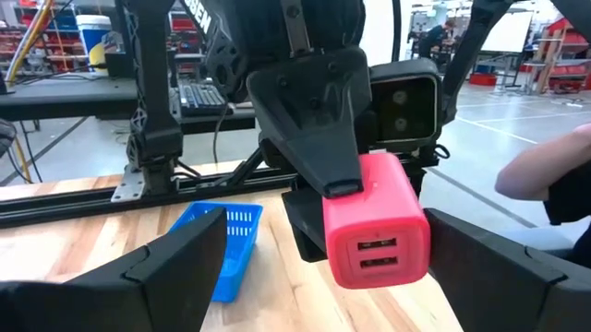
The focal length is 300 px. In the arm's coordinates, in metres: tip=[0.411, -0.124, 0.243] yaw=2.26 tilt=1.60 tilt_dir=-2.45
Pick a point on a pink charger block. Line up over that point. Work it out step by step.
Pink charger block: at (378, 221)
Where the gripper would land: (325, 220)
Gap right in the picture: about 0.014 m
Gap up in the picture: about -0.019 m
Picture right, in the arm's axes = (cos(yaw), sin(yaw)) = (cos(2.26), sin(2.26)) = (-0.636, 0.772)
Picture up, in the arm's axes = (-sin(yaw), cos(yaw)) = (-0.772, -0.636)
Move = gap right * picture right + gap up * picture up = 0.014 * (-0.636, 0.772) + (-0.019) * (-0.772, -0.636) = (0.006, 0.023) m
Goal = tip + move = (0.411, -0.124) + (0.006, 0.023) = (0.417, -0.101) m
Distance to move = sqrt(0.006^2 + 0.023^2) = 0.024 m
Already lined up (within 0.02 m)? 0.024 >= 0.02, so no
